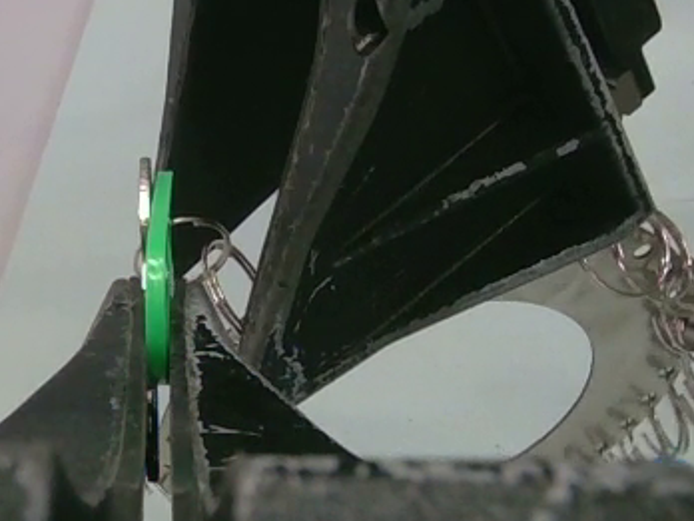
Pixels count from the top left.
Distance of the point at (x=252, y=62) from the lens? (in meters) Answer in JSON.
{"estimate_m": 0.198}

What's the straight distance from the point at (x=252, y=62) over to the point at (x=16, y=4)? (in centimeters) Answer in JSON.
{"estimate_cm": 67.7}

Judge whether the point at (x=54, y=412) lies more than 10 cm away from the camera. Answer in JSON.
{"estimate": false}

